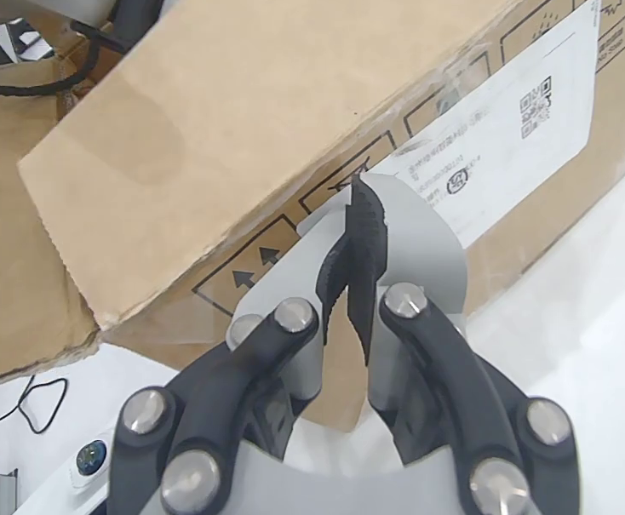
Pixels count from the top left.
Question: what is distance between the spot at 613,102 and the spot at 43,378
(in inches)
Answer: 64 inches

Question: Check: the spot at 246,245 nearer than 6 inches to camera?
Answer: Yes

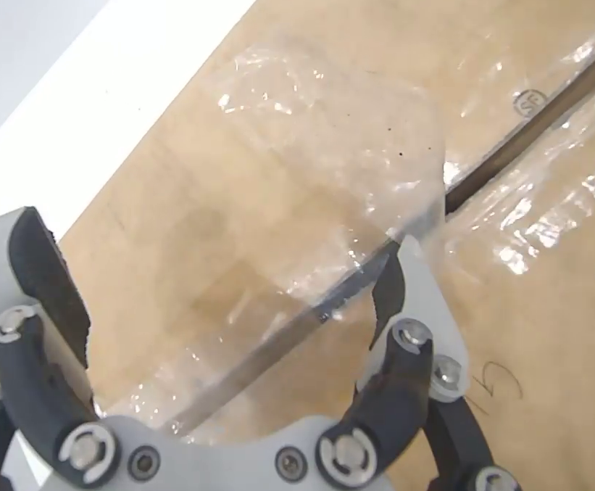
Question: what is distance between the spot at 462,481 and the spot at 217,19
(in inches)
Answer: 15 inches

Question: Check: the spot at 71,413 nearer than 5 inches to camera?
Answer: Yes

